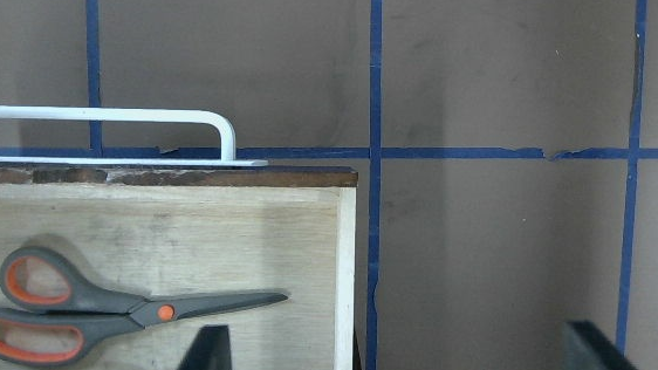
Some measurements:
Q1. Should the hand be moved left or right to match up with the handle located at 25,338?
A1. Left

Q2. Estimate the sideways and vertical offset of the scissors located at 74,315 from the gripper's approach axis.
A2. Left by 19.6 cm, then down by 8.0 cm

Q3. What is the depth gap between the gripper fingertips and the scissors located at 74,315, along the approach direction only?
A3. 19.3 cm

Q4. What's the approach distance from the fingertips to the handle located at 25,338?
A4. 19.4 cm

